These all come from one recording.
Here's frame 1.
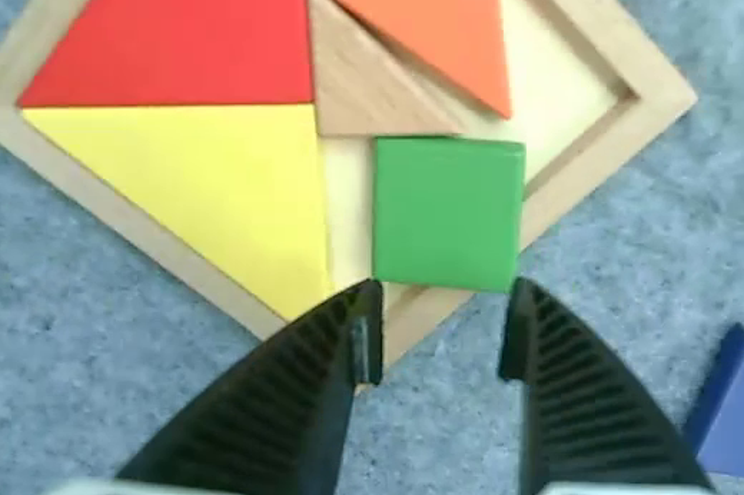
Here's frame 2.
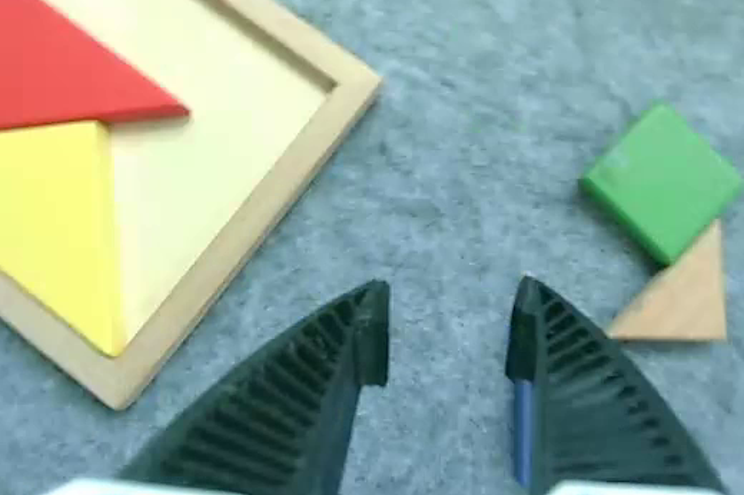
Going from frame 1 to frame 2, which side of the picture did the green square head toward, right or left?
right

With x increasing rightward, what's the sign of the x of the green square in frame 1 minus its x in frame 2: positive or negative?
negative

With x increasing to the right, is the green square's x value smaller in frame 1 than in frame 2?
yes

